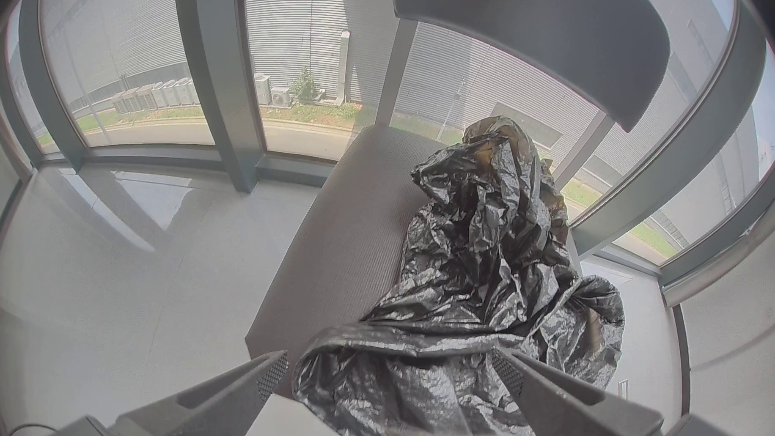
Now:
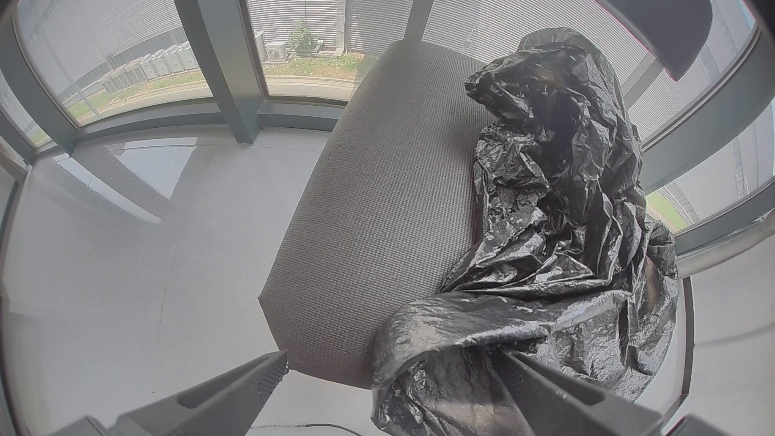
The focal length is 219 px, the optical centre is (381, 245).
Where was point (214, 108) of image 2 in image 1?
[216, 156]
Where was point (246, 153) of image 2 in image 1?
[243, 201]
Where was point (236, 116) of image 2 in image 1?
[235, 167]
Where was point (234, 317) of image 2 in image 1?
[221, 354]
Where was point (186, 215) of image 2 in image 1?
[184, 254]
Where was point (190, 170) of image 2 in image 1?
[190, 211]
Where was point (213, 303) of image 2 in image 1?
[202, 338]
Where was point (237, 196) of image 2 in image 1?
[232, 241]
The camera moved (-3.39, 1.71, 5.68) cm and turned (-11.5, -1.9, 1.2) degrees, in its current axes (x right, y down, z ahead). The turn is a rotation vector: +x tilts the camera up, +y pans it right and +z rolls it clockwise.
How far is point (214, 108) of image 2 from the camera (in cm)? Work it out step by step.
Same point in image 1: (216, 156)
Lens distortion: too large to triangulate
Depth: about 57.4 cm
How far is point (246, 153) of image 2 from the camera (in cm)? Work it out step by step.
Same point in image 1: (243, 201)
Lens distortion: too large to triangulate
Depth: about 60.7 cm
